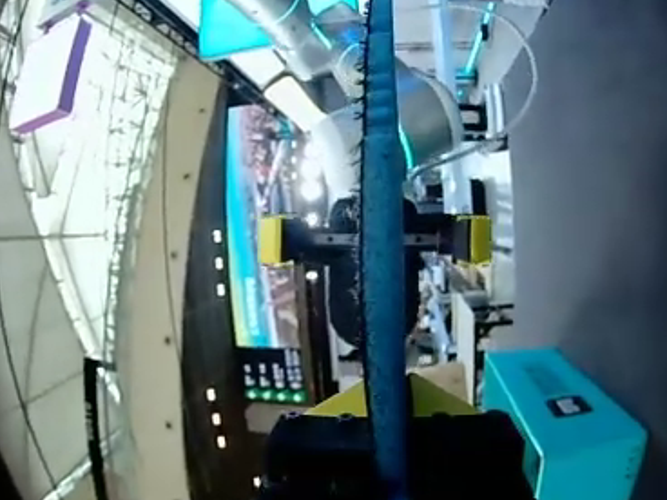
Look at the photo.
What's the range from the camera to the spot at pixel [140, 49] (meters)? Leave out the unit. 4.483
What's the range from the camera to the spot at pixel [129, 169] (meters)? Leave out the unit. 5.222
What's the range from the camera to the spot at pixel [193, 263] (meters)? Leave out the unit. 6.106
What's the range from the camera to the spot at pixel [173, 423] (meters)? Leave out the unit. 5.506
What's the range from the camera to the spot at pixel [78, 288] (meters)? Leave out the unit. 4.729
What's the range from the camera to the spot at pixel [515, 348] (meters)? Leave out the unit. 0.903
